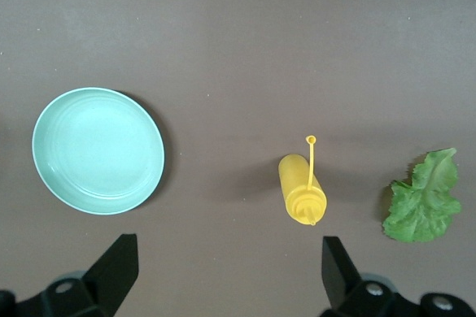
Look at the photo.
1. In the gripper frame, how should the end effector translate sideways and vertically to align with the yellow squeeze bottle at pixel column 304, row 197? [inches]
2.8 in right, 1.5 in down
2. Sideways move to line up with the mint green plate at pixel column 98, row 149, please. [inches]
9.0 in left
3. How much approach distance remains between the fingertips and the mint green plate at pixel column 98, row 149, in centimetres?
Around 33.0 cm
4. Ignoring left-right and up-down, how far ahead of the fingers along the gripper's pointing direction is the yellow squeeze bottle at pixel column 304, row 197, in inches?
Around 7.3 in
